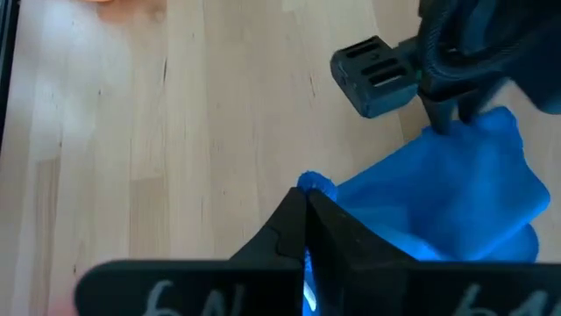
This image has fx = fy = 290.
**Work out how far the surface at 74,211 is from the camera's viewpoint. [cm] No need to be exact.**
approx. 31cm

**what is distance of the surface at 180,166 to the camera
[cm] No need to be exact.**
approx. 30cm

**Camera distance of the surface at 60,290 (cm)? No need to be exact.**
approx. 30cm

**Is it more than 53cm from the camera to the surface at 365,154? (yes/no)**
no

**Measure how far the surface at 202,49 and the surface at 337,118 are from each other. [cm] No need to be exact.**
approx. 17cm

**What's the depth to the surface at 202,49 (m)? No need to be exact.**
approx. 0.32m

